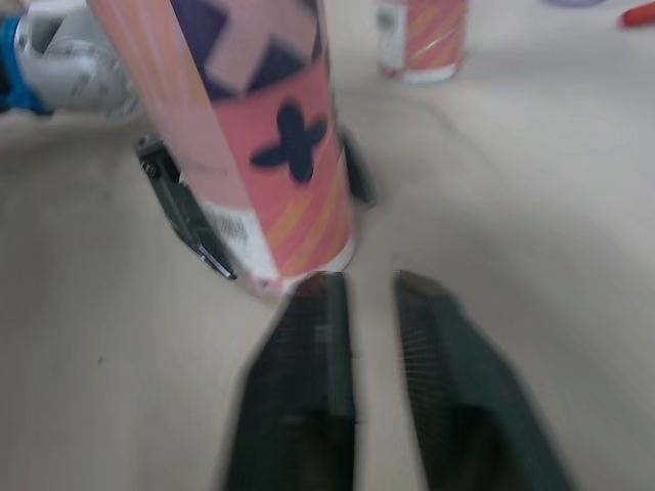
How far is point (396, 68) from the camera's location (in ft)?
0.957

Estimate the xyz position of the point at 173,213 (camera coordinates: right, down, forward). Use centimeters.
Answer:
(-6.9, -1.5, 17.9)

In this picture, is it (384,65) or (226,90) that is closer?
(226,90)

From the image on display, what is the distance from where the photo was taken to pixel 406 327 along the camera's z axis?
0.082 metres

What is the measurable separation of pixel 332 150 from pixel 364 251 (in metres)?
0.064

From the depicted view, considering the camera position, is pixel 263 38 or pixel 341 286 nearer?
pixel 341 286

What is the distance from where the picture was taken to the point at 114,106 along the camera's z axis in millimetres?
264

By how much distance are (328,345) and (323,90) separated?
0.293ft

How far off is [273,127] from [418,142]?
0.490ft

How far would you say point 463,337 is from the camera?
0.068 m

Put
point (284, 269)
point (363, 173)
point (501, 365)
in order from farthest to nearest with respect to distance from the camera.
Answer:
point (363, 173) > point (284, 269) > point (501, 365)

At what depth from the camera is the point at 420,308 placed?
7.7 cm

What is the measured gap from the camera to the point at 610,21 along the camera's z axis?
33.6cm

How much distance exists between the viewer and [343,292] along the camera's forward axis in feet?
0.260

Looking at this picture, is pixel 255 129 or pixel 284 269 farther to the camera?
pixel 284 269

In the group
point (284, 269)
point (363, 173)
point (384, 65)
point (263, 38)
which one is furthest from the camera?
point (384, 65)

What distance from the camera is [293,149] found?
12.7 cm

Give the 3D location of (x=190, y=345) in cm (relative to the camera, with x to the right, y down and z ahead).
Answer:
(-5.8, 4.1, 16.7)

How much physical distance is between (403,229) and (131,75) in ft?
0.434

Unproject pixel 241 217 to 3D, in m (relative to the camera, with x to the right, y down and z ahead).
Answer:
(-0.031, -0.011, 0.143)

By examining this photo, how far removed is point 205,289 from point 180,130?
0.291ft

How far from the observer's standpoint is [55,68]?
0.782 feet

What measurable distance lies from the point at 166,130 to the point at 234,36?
38 millimetres
